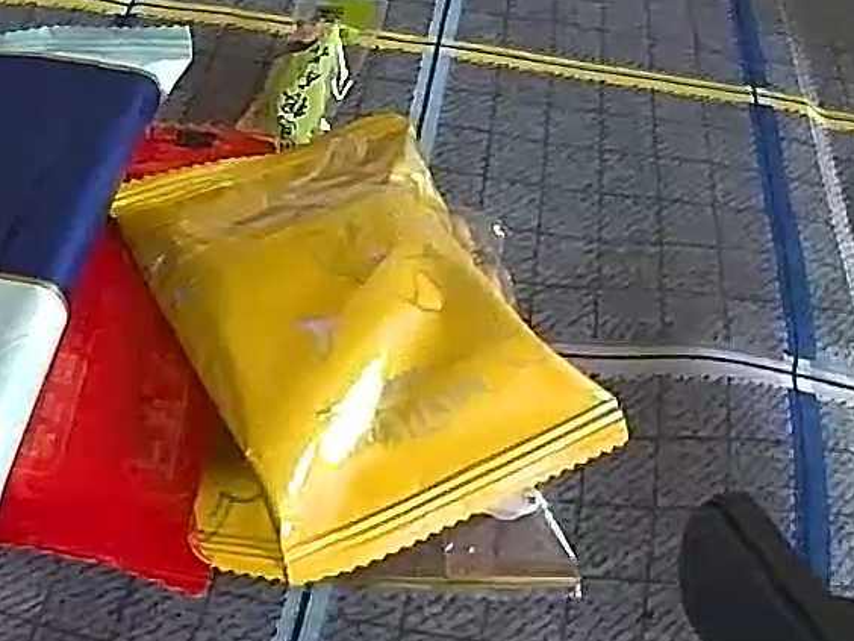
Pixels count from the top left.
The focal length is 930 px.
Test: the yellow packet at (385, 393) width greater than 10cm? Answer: No.
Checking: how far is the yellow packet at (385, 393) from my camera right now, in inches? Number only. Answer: 6.4
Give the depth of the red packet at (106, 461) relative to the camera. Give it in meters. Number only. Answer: 0.165
